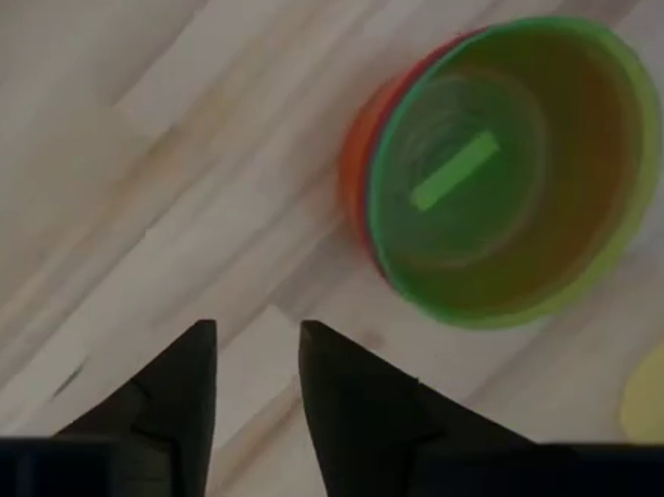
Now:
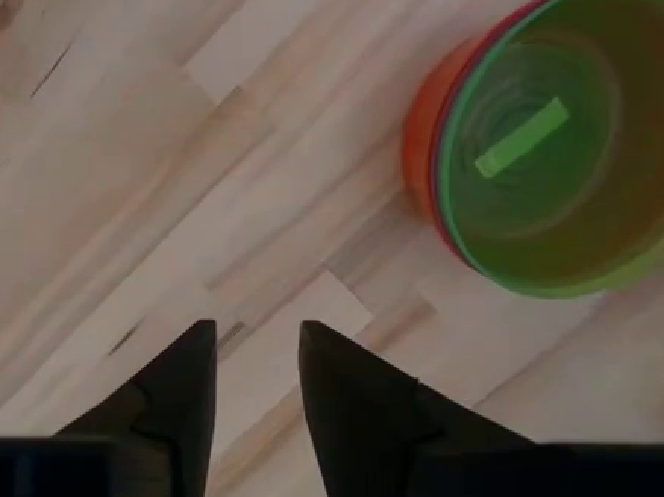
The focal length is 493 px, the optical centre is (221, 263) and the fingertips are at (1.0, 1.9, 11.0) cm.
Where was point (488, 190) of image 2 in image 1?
[424, 222]
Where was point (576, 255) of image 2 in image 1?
[508, 286]
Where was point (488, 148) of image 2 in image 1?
[423, 179]
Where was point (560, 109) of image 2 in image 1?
[489, 141]
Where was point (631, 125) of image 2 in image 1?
[556, 156]
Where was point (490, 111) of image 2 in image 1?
[423, 143]
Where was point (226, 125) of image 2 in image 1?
[164, 160]
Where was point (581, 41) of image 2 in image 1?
[504, 76]
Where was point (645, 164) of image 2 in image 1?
[569, 194]
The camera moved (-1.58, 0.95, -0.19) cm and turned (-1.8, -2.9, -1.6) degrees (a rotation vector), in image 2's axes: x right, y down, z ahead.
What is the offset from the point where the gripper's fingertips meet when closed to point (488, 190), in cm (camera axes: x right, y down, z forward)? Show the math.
Match in image 1: (424, 222)
Lens distortion: small
With the camera's turn undone = (424, 222) rotated by (1.8, 2.9, 1.6) degrees = (456, 211)
Shift in x = 456 - 488 = -32 px
Pixels from centre = 456 - 221 = 235 px
Depth = (focal length * move right - pixels from centre * move ahead) / shift = (493 * (-1.58) - 235 * (-0.19)) / (-32) = (-778.94 - (-44.65)) / (-32) = -734.29 / (-32) = 22.9 cm
Right of the camera = (x - centre x) * depth / focal length = (488 - 221) * 22.9 / 493 = 12.4 cm
Down from the camera = (y - centre y) * depth / focal length = (190 - 263) * 22.9 / 493 = -3.4 cm
Offset = (right, down, depth) - fingertips = (12.4, -3.4, 22.9) - (1.0, 1.9, 11.0) = (11.4, -5.3, 11.9) cm
Would closing now pinch that exact spot? no
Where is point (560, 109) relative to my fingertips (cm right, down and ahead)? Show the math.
Match in image 1: (489, 141)
Lens distortion: small
With the camera's turn undone = (489, 141) rotated by (1.8, 2.9, 1.6) degrees = (528, 129)
Shift in x = 528 - 560 = -32 px
Pixels from centre = 528 - 221 = 307 px
Depth = (focal length * move right - pixels from centre * move ahead) / shift = (493 * (-1.58) - 307 * (-0.19)) / (-32) = (-778.94 - (-58.33)) / (-32) = -720.61 / (-32) = 22.5 cm
Right of the camera ≈ 15.7 cm
Down from the camera ≈ -7.1 cm
Offset = (right, down, depth) - fingertips = (15.7, -7.1, 22.5) - (1.0, 1.9, 11.0) = (14.7, -9.0, 11.5) cm
Would closing now pinch that exact spot? no
